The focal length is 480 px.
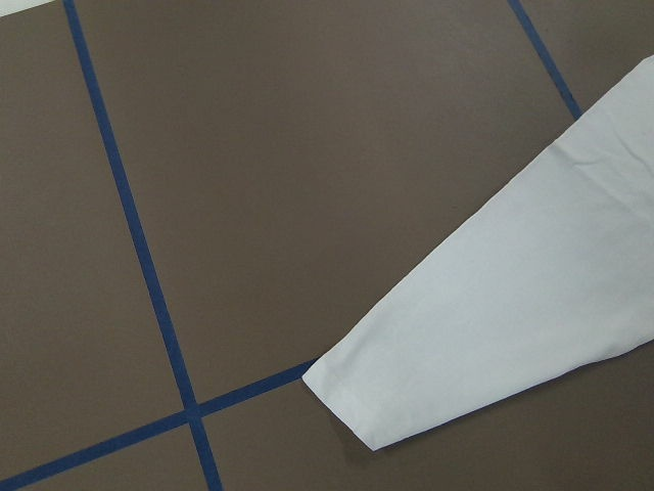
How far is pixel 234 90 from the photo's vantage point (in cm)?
42.8

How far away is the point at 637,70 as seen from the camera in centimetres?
44.4

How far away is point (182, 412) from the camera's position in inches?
14.24

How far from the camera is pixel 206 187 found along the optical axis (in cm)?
40.5

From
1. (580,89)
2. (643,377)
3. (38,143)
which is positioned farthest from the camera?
(580,89)

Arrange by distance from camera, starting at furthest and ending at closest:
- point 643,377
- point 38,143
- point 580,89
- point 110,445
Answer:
point 580,89 → point 38,143 → point 643,377 → point 110,445

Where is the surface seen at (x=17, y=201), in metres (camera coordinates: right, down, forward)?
(-0.260, -0.040, 0.397)

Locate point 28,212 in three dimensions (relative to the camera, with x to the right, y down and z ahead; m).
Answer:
(-0.250, -0.030, 0.395)

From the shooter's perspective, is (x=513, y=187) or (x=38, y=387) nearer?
(x=38, y=387)

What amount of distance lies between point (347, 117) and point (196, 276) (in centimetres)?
19.1

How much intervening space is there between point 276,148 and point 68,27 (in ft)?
0.751

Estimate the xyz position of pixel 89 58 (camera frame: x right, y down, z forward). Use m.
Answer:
(-0.217, -0.172, 0.431)

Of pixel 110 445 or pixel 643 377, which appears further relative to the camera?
pixel 643 377

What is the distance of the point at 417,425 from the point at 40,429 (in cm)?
28.5

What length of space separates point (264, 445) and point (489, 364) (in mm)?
185

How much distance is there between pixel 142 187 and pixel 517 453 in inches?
14.53

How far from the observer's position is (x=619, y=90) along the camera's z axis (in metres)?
0.438

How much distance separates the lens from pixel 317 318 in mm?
383

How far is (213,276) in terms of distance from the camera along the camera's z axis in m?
0.387

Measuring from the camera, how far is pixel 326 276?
1.281ft

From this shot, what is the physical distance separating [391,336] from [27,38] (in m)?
0.424

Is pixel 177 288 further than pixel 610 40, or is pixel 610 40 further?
pixel 610 40

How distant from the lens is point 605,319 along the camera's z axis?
38.6cm
